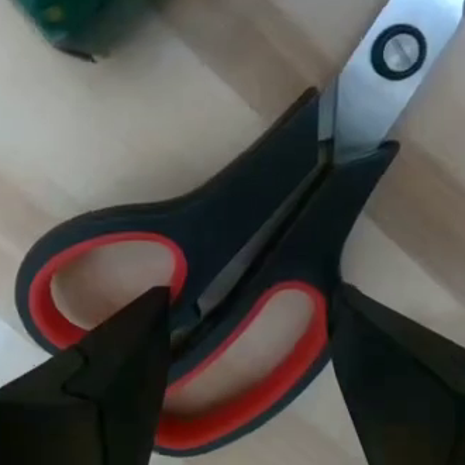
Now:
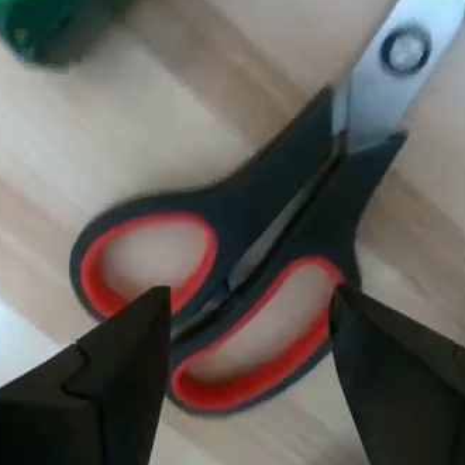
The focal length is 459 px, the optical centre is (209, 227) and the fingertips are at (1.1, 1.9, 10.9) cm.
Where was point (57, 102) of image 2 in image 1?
[79, 96]
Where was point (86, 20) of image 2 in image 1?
[122, 8]
